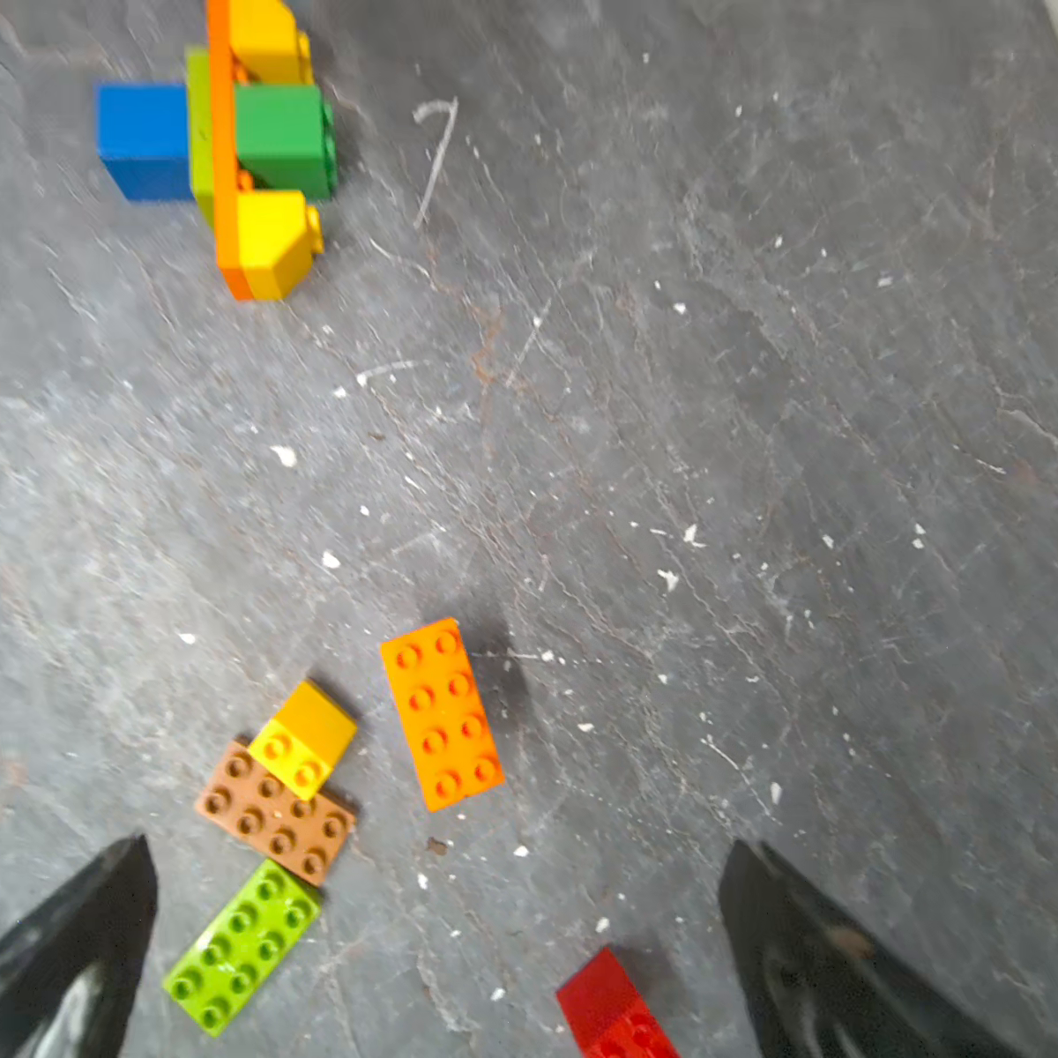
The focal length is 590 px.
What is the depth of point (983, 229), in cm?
33.9
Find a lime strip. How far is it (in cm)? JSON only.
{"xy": [200, 120], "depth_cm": 25.9}
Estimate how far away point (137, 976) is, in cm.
9.0
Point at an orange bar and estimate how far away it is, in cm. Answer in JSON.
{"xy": [224, 183], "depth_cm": 25.7}
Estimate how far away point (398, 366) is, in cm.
29.2
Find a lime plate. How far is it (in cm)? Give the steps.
Position in the image: (244, 943)
Opposite edges: (212, 921), (273, 971)
Apparent size = sqrt((273 - 212)**2 + (971 - 921)**2) = 79 px
Real size ~ 3.3 cm
Distance = focal length * real size / apparent size = 590 * 3.3 / 79 = 24.6 cm
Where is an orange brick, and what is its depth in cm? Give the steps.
Position in the image: (441, 714)
Opposite edges: (403, 726), (482, 702)
Apparent size = sqrt((482 - 403)**2 + (726 - 702)**2) = 83 px
Real size ~ 3.3 cm
Distance = focal length * real size / apparent size = 590 * 3.3 / 83 = 23.5 cm
